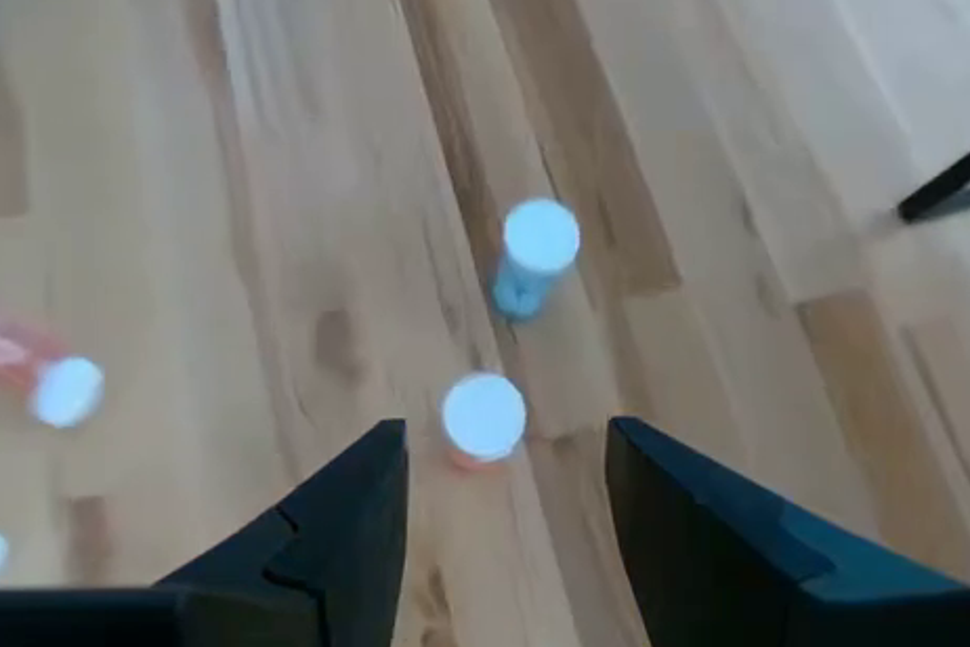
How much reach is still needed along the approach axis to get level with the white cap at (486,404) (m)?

0.100 m

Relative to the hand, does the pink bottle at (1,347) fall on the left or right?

Left

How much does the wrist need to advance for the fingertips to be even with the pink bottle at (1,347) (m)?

0.159 m

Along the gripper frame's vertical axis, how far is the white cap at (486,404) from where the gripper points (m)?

0.044 m down

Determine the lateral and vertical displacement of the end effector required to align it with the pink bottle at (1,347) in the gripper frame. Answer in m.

0.197 m to the left, 0.049 m down

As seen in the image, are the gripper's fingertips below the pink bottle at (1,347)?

Yes

